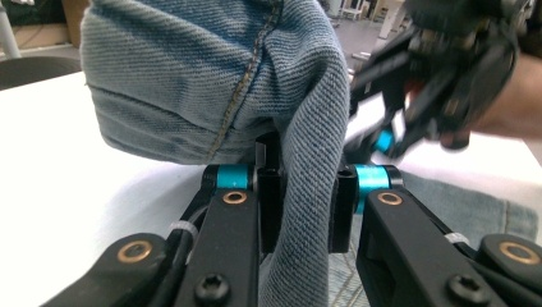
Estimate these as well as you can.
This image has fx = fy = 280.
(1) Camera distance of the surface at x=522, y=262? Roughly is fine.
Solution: Approx. 5 cm
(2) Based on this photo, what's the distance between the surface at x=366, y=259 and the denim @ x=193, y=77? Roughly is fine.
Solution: Approx. 7 cm
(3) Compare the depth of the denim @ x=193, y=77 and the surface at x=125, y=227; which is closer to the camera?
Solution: The denim @ x=193, y=77
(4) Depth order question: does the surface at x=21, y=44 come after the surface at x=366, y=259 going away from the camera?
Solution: Yep
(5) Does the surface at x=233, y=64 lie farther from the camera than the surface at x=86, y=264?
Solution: Nope
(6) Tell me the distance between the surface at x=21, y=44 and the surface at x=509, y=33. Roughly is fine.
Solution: Approx. 270 cm
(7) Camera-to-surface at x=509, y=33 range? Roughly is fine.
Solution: Approx. 16 cm
